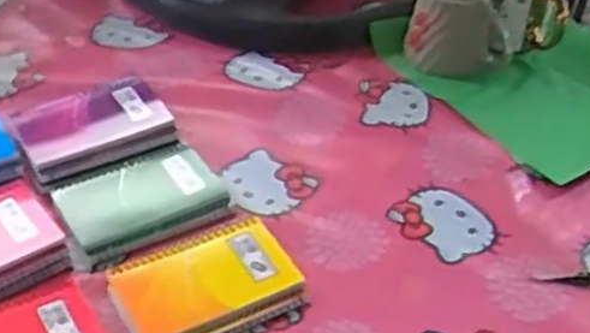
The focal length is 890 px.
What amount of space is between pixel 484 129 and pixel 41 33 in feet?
1.533

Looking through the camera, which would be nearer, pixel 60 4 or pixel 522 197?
pixel 522 197

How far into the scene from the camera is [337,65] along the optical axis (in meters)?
0.898

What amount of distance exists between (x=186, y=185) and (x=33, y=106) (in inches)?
7.28

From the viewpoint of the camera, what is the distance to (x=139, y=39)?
92.4cm

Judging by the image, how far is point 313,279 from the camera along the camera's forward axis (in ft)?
2.268

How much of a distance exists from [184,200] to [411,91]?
0.263m

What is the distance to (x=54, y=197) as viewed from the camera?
731 millimetres

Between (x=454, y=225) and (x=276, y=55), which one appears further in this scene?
(x=276, y=55)

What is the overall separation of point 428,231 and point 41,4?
1.649 ft

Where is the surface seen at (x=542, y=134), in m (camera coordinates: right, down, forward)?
(0.223, -0.029, 0.816)

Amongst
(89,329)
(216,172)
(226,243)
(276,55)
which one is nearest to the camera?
(89,329)

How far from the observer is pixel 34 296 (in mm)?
633

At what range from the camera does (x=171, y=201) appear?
0.743 metres

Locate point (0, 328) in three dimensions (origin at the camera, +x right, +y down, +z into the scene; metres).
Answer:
(-0.206, 0.114, 0.610)

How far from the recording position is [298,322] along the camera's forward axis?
2.148 ft

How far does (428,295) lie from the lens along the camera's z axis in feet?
2.227

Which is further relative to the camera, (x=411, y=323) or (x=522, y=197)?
(x=522, y=197)

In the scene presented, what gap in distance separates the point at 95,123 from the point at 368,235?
10.62 inches

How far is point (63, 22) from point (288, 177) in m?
0.334

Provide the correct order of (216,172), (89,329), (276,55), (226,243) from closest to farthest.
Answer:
(89,329), (226,243), (216,172), (276,55)

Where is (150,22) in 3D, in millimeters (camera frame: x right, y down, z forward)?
(-154, -154, 945)

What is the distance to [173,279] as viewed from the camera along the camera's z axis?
0.708 m
